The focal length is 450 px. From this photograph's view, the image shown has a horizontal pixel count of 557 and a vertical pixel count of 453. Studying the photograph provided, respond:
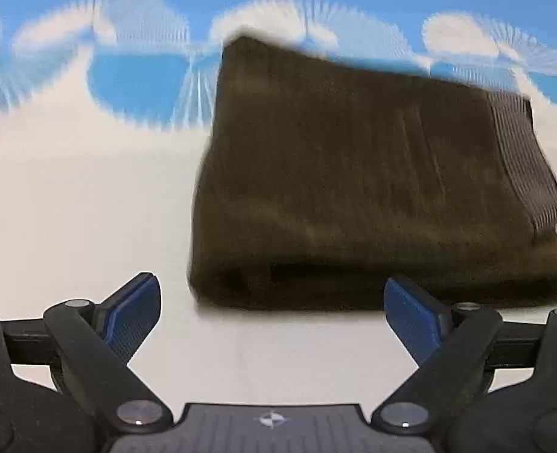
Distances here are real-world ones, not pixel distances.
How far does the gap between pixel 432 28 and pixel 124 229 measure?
55.3cm

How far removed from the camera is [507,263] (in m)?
0.316

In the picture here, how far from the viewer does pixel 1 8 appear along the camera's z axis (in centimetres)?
60.9

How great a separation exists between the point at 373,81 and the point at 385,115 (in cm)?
4.0

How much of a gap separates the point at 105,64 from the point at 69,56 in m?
0.063

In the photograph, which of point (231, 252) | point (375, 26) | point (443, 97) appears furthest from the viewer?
point (375, 26)

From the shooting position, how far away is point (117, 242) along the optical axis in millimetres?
362

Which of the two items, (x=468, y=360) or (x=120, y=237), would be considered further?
(x=120, y=237)

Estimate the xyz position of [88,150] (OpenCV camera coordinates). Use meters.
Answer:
(-0.192, -0.073, 0.423)

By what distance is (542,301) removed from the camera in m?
0.342

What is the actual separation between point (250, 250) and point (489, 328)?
21.6 cm

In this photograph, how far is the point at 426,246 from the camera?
311 mm

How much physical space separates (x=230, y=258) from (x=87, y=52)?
0.404 metres

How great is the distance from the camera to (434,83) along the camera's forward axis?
402mm

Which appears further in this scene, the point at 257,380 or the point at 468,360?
the point at 257,380

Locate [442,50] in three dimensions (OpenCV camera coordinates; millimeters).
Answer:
(240, -251, 590)

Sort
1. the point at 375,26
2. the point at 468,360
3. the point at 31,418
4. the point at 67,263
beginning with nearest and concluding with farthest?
the point at 31,418, the point at 468,360, the point at 67,263, the point at 375,26

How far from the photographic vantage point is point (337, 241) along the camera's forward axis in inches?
12.07

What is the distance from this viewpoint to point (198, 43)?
1.812 feet

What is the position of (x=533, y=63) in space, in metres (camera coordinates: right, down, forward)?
(0.410, -0.248, 0.601)

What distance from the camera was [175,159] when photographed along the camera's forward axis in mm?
426

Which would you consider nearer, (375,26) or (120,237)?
(120,237)

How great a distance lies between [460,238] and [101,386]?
297 millimetres
